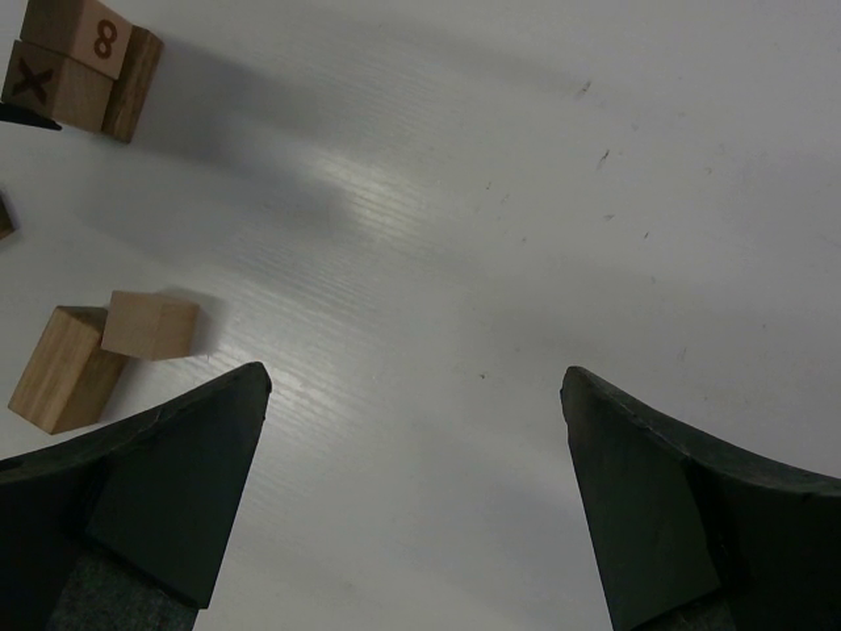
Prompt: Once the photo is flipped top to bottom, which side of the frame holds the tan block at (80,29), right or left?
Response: left

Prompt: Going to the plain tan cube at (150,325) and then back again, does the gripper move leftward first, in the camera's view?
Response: yes

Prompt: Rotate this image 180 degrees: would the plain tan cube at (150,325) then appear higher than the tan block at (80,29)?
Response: yes

